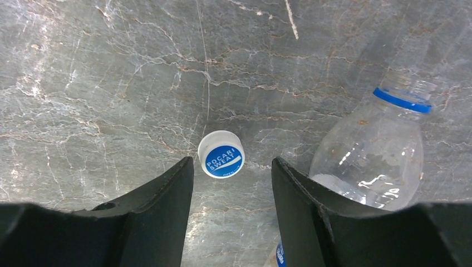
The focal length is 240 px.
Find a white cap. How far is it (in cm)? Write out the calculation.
Pixel: (221, 158)
Opposite edges: (213, 132), (228, 177)
Size in pixels = √((228 - 213)² + (177 - 132)²) = 47 px
True size ≈ 3.2 cm
Distance from the camera = focal length × true size / size in pixels = 240 × 3.2 / 47 = 16.3 cm
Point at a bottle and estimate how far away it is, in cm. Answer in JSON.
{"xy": [368, 158], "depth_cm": 14.5}
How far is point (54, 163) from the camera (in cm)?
14.9
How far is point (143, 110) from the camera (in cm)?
14.4
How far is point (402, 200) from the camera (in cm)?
14.4
